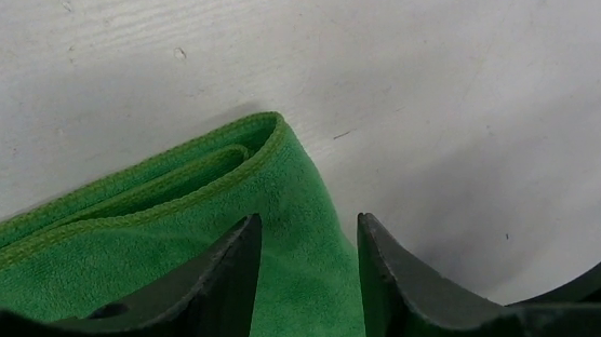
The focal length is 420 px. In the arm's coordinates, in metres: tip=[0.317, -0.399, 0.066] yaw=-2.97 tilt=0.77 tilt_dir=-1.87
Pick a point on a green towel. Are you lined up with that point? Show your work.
Green towel: pixel (65, 258)
Spot straight below the gripper: (279, 193)
Offset right in the picture ≈ -0.082 m
Offset up in the picture ≈ -0.019 m
Picture right, in the arm's axes = (cos(yaw), sin(yaw)) = (cos(-2.97), sin(-2.97)) = (-0.985, -0.171)
Picture up, in the arm's axes = (-sin(yaw), cos(yaw)) = (0.171, -0.985)
Move = offset right * picture right + offset up * picture up = -0.082 * (-0.985, -0.171) + (-0.019) * (0.171, -0.985) = (0.078, 0.033) m
New position = tip + move = (0.317, -0.399) + (0.078, 0.033) = (0.395, -0.366) m
Distance to move = sqrt(0.078^2 + 0.033^2) = 0.085 m
Lined up (within 0.02 m)? 0.085 >= 0.02, so no
